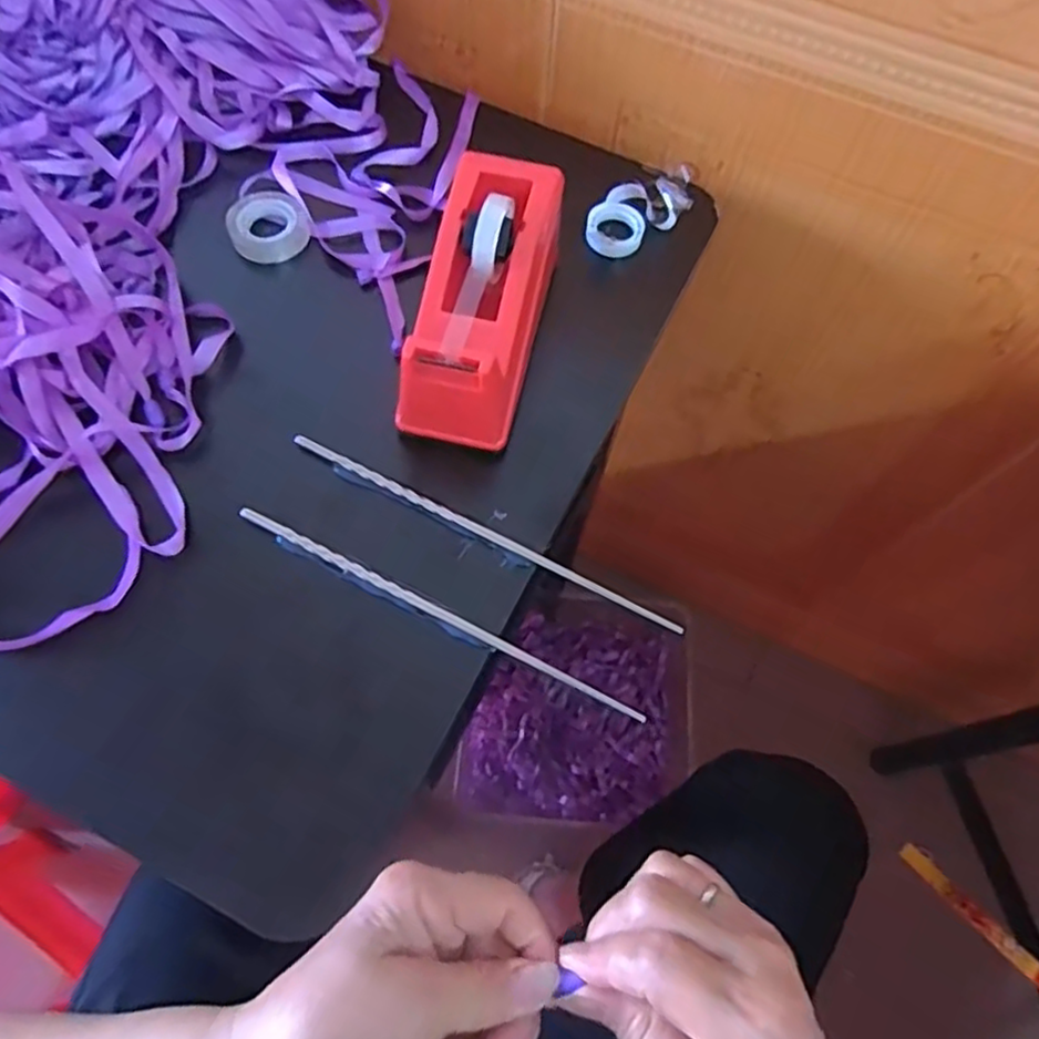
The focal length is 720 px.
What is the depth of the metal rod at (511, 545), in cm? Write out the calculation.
Opposite edges: (293, 440), (683, 634)
Physical size ≈ 22.5 cm
Apparent size = √((683 − 293)² + (634 − 440)²) = 436 px
Depth = focal length × physical size / apparent size = 720 × 22.5 / 436 = 37.2 cm
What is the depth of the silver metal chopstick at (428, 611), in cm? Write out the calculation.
Opposite edges: (239, 510), (646, 723)
Physical size ≈ 22.5 cm
Apparent size = √((646 − 239)² + (723 − 510)²) = 459 px
Depth = focal length × physical size / apparent size = 720 × 22.5 / 459 = 35.3 cm
